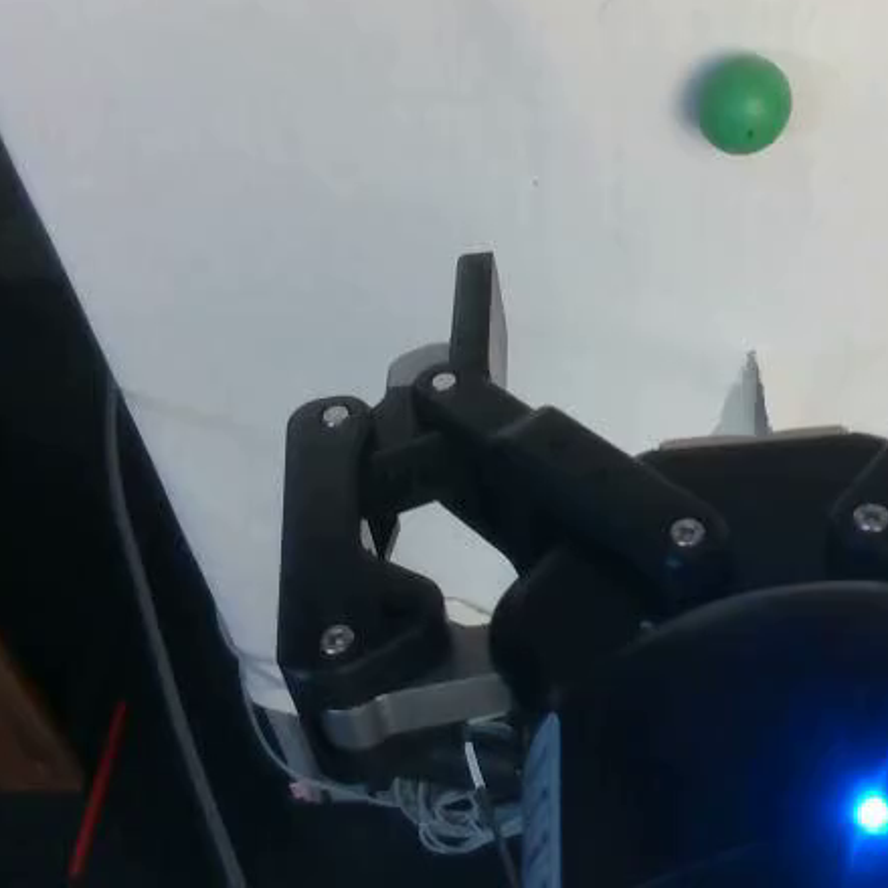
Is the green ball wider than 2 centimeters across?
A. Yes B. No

A.

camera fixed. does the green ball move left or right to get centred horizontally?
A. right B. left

B.

